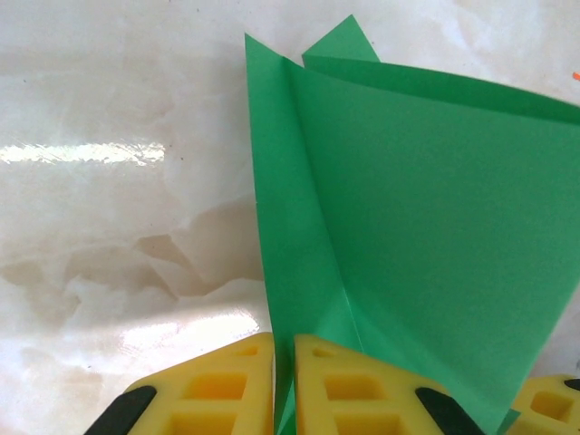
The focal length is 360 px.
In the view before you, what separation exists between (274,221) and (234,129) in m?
0.028

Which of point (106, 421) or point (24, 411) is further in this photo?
point (24, 411)

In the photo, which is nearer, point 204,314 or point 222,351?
point 222,351

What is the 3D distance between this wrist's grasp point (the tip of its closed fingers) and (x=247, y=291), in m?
0.024

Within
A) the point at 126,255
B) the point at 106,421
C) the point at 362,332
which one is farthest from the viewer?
the point at 362,332

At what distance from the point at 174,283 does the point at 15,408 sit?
0.061m

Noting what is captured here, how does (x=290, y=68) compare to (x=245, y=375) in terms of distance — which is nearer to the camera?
(x=245, y=375)

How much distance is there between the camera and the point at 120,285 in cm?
10.2

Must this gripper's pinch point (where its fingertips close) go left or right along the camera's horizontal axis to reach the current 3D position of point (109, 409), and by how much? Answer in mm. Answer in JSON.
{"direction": "left", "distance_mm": 30}

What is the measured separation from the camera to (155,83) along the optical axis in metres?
0.090

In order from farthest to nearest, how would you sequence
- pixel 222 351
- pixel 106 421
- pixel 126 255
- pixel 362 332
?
1. pixel 362 332
2. pixel 126 255
3. pixel 222 351
4. pixel 106 421

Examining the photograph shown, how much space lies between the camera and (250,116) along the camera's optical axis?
0.313 ft

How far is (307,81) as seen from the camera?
0.096m

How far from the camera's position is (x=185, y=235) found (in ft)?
0.334

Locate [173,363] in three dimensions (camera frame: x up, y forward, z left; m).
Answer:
(-0.045, 0.112, 0.035)

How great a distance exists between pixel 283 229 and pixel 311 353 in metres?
0.037

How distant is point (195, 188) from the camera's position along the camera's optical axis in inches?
3.90

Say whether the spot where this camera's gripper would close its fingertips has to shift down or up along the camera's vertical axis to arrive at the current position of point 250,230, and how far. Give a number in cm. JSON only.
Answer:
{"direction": "up", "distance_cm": 3.1}

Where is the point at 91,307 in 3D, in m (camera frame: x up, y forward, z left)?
(-0.025, 0.102, 0.056)

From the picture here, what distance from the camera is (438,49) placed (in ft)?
0.337

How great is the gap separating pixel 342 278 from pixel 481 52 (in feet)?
0.265

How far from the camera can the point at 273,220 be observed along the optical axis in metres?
0.103

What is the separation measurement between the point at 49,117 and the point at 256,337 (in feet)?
0.245

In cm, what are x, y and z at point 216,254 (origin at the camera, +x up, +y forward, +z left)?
(-1.0, 10.5, 2.0)

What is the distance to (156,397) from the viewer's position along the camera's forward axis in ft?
0.203

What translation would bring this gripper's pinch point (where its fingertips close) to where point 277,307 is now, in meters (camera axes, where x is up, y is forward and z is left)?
(0.010, 0.007, 0.003)

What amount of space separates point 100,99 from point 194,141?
25mm
